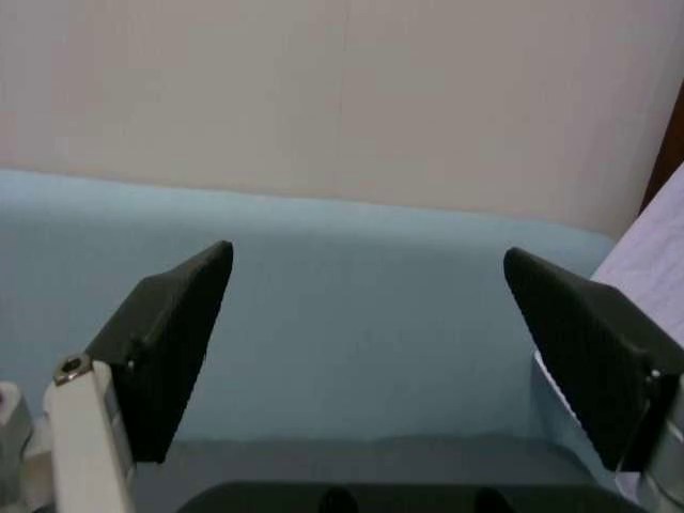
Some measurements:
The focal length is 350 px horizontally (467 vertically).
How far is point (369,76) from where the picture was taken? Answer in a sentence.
Point (369,76) lies at roughly 68.5 cm from the camera.
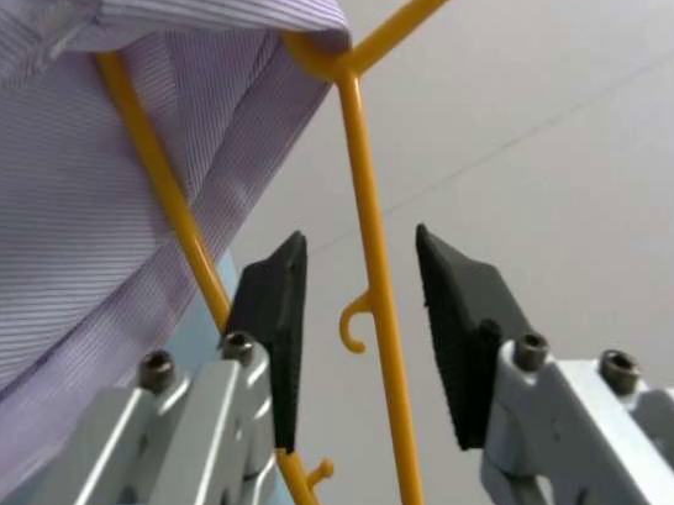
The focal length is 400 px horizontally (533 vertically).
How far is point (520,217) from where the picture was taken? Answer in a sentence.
Point (520,217) lies at roughly 71.3 cm from the camera.
